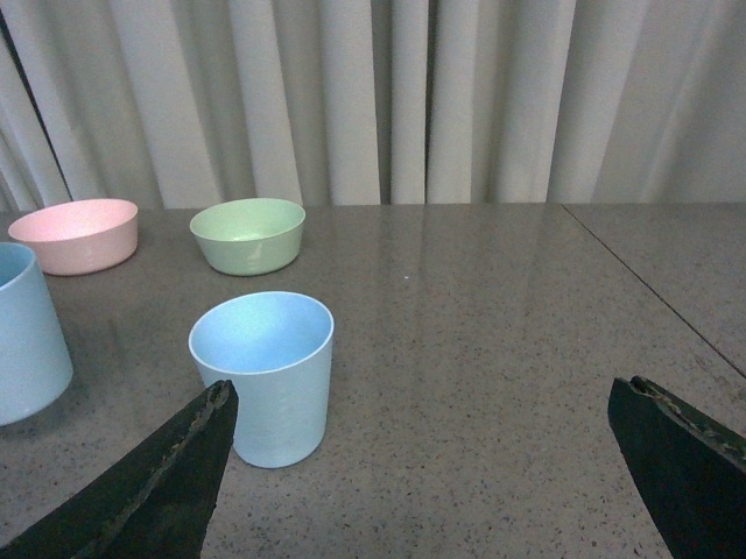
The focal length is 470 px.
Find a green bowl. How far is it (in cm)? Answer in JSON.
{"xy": [250, 247], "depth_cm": 44.4}
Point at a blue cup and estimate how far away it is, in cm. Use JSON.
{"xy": [35, 358], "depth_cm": 26.4}
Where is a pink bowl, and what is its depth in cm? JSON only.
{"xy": [107, 241], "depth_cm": 47.0}
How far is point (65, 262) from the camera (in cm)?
46.0
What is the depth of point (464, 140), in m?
0.606
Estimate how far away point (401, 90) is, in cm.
57.1
